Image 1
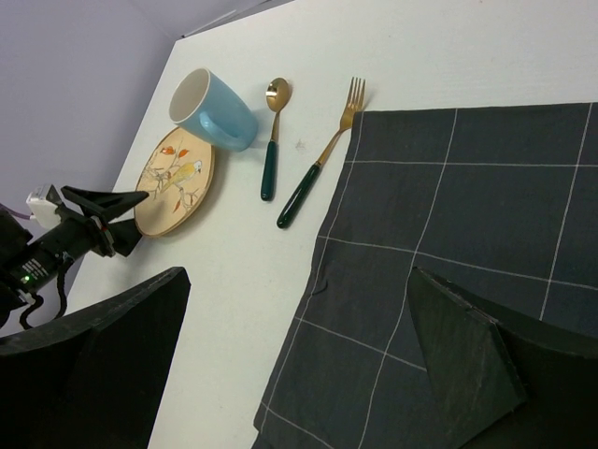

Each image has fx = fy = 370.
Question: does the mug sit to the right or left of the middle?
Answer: Left

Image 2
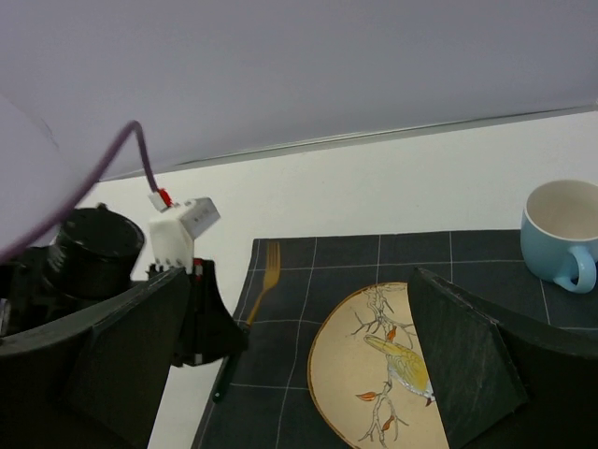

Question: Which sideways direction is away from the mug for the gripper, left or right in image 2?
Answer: Left

